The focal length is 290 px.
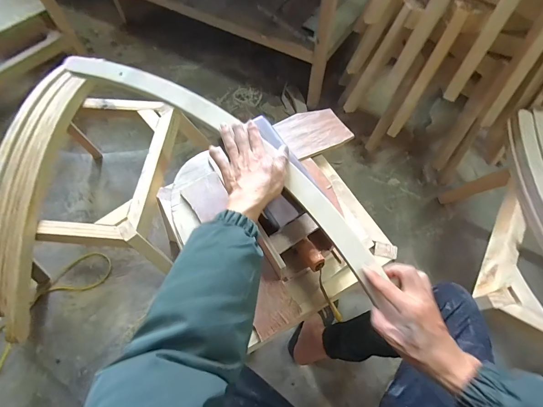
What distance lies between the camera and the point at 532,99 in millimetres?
813

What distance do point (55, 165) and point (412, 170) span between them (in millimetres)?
1504

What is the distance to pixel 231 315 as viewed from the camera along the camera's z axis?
30.4 cm

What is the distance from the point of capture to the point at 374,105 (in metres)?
1.220

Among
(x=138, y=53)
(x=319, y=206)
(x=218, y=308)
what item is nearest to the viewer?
(x=218, y=308)

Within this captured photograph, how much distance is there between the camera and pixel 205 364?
0.900 ft

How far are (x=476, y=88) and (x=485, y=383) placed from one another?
34.84 inches

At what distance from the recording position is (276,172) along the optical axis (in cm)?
45.5

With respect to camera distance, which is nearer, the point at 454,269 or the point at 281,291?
the point at 281,291

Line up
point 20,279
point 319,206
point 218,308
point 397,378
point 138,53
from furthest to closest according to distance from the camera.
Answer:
point 138,53
point 20,279
point 397,378
point 319,206
point 218,308

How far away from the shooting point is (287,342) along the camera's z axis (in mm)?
945

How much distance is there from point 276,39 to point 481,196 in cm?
101.1

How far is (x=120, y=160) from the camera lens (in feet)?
4.229

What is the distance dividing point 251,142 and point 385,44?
734 mm

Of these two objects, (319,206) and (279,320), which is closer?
(319,206)

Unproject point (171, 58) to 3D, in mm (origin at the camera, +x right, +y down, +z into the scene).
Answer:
(-565, -818, 1638)

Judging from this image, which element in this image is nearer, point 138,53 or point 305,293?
point 305,293

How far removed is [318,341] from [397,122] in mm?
770

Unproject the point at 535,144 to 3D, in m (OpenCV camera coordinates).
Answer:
(0.678, -0.152, 0.747)

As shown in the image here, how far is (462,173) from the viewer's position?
126.9 cm

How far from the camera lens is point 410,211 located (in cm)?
116.4

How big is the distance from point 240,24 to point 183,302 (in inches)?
50.02

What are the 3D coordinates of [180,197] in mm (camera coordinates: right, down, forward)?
(-231, -16, 741)
